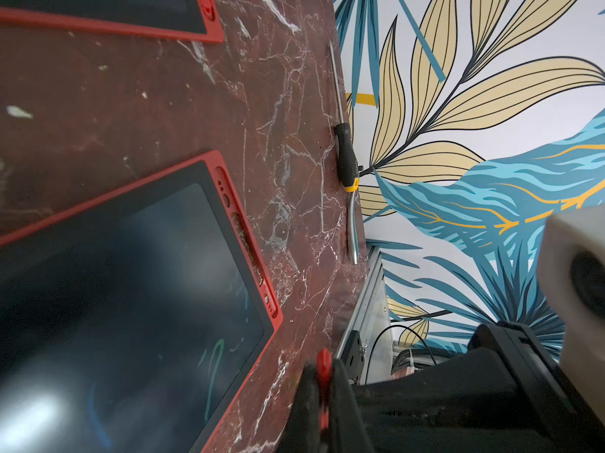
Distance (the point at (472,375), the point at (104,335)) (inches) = 6.2
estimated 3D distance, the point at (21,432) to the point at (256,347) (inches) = 4.8
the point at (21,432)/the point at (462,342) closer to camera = point at (21,432)
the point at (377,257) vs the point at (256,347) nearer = point at (256,347)
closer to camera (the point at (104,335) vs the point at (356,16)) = point at (104,335)
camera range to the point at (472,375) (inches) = 4.0
